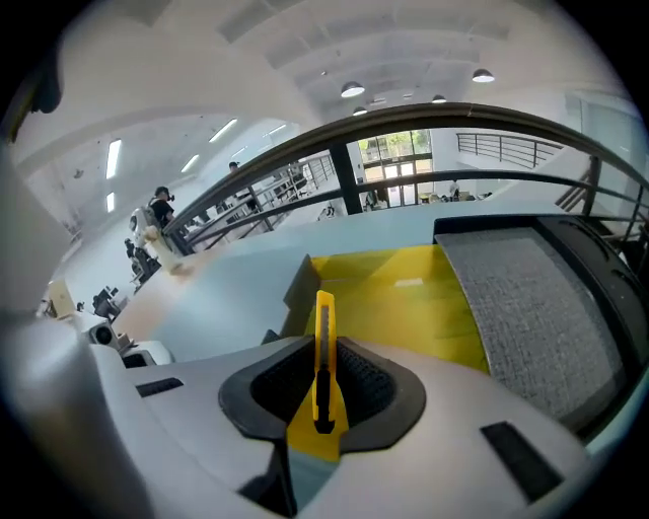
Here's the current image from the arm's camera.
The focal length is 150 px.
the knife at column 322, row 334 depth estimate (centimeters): 10.4
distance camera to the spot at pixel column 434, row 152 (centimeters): 469.0
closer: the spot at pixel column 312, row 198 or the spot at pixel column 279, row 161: spot at pixel column 279, row 161
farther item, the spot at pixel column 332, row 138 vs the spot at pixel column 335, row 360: spot at pixel column 332, row 138
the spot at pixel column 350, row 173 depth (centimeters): 49.4
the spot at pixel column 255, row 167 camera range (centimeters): 55.6
